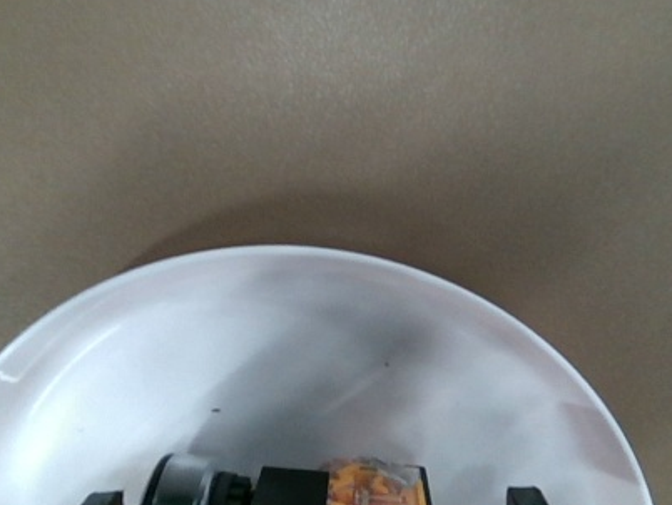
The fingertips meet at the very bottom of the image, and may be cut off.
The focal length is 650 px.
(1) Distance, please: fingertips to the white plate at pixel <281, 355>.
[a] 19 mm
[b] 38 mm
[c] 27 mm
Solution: b
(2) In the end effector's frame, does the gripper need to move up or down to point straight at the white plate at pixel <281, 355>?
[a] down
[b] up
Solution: b
